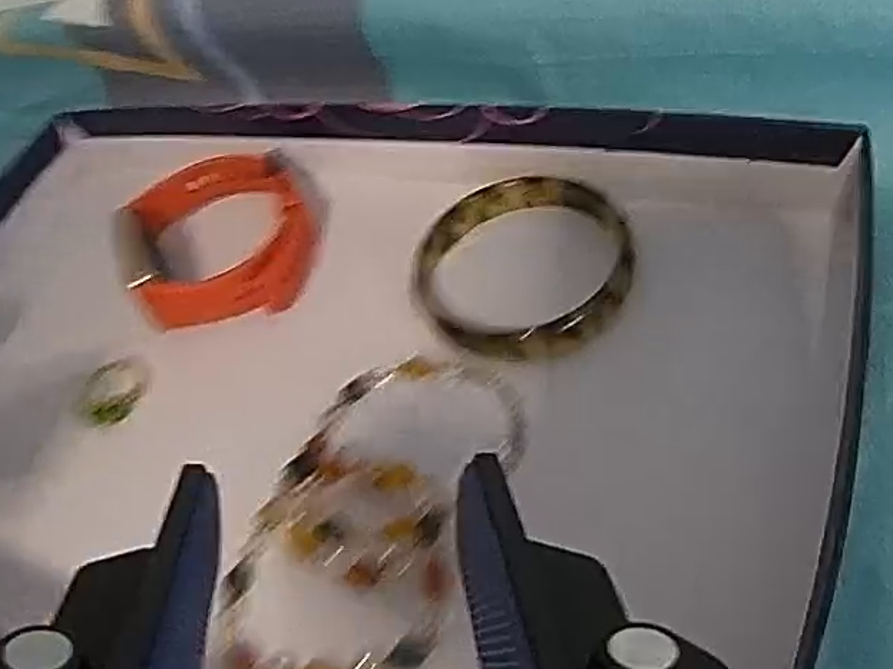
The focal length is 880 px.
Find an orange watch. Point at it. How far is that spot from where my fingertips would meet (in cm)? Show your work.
Where the fingertips would meet: at (342, 513), depth ≈ 12.9 cm
Orange watch: at (267, 281), depth ≈ 25.4 cm
Ahead = object depth − fingertip depth = 25.4 − 12.9 = 12.5 cm
Right of the fingertips ≈ -2.1 cm
Down from the fingertips ≈ -3.4 cm
Total distance = √(ahead² + right² + down²) = √(12.5² + (-2.1)² + (-3.4)²) = 13.1 cm
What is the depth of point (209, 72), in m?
0.378
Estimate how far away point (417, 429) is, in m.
0.215
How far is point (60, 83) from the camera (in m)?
0.441
